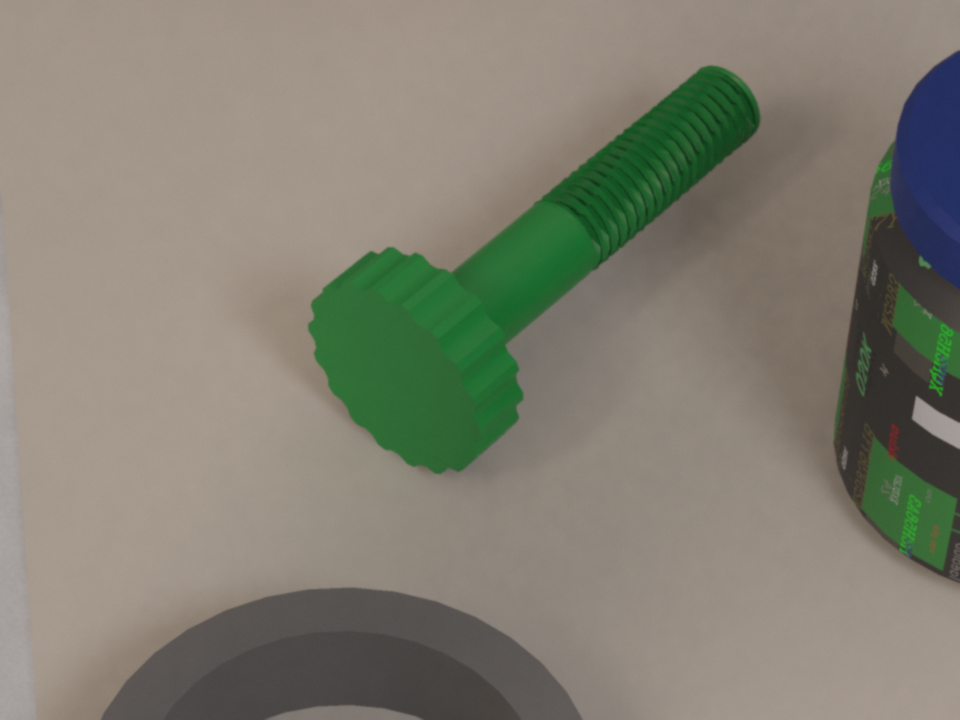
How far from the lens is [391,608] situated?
650 mm

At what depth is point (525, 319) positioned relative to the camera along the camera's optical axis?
704 millimetres

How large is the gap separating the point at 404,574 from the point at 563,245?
0.080 metres

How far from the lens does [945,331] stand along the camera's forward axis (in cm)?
63.7

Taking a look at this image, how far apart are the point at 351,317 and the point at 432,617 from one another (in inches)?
2.89

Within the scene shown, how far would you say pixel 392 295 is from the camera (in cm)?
67.7

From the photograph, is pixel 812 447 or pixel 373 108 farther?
pixel 373 108

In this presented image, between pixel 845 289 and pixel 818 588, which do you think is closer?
pixel 818 588

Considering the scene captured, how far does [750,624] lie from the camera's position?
680 mm

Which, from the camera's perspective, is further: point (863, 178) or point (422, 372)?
point (863, 178)

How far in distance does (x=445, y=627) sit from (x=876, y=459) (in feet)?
0.323

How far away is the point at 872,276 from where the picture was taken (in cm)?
65.6

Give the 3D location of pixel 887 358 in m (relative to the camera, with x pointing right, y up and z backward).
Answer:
(0.081, 0.000, -0.658)

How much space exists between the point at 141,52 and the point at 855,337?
0.209 m

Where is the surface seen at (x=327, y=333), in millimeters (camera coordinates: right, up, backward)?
(-32, 6, -699)

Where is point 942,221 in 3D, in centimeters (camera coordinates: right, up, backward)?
(8.8, 2.6, -62.8)

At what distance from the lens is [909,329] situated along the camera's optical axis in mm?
646

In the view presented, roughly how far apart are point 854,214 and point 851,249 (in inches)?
0.45

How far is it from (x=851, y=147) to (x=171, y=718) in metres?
0.236

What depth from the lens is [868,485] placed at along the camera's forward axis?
0.685 meters

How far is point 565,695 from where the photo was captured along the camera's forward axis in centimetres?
63.7
